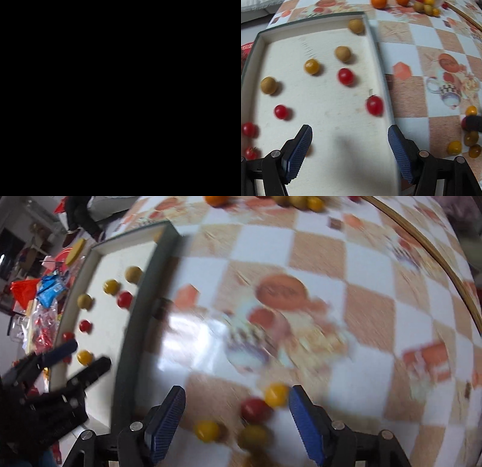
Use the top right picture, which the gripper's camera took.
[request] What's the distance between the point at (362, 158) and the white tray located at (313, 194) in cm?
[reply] about 8.0cm
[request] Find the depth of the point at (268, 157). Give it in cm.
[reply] about 6.4cm
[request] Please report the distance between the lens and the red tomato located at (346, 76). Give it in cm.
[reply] about 16.7cm
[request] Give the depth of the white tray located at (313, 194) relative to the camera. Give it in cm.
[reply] about 13.2cm
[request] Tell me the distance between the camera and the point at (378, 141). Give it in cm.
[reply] about 16.0cm
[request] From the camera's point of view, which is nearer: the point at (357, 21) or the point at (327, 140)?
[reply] the point at (327, 140)
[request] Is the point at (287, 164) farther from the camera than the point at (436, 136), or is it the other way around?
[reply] the point at (436, 136)
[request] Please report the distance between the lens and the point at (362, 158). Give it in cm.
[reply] about 15.2cm
